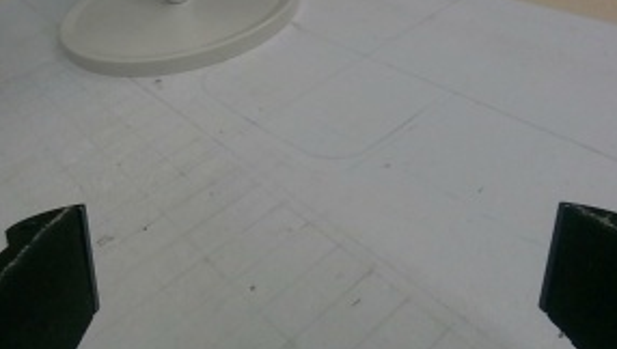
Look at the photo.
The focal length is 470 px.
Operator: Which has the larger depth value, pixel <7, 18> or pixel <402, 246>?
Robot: Pixel <7, 18>.
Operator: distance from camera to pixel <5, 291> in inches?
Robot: Approximately 2.4 in.
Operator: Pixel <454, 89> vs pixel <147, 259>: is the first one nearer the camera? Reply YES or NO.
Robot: NO.
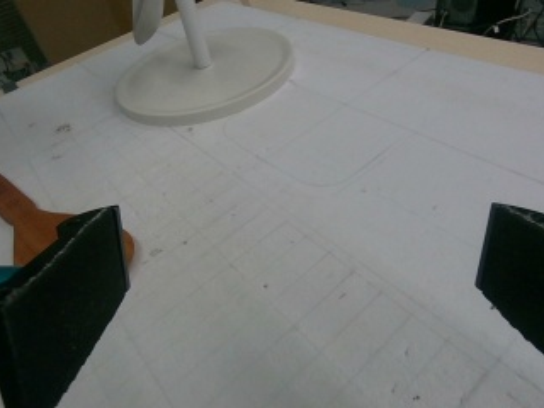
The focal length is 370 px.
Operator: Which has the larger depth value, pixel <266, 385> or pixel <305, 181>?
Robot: Pixel <305, 181>.
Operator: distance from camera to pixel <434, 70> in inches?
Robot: Approximately 14.1 in.
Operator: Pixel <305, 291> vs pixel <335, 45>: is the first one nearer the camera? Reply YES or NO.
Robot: YES.
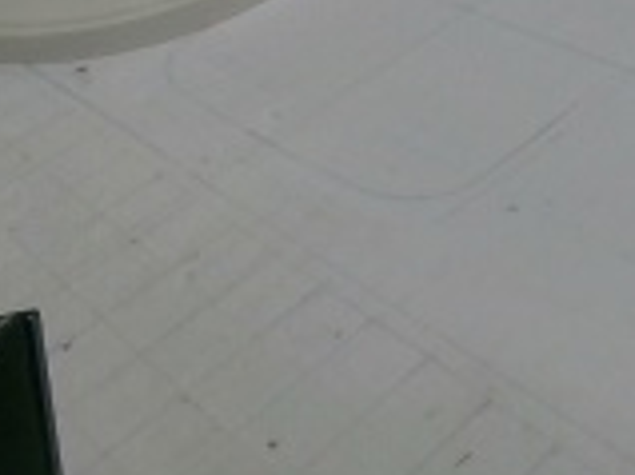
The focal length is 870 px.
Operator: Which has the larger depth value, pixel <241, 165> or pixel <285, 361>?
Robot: Pixel <241, 165>.
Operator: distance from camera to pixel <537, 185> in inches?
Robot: Approximately 9.9 in.
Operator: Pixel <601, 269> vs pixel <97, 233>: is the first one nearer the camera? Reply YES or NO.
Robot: YES.
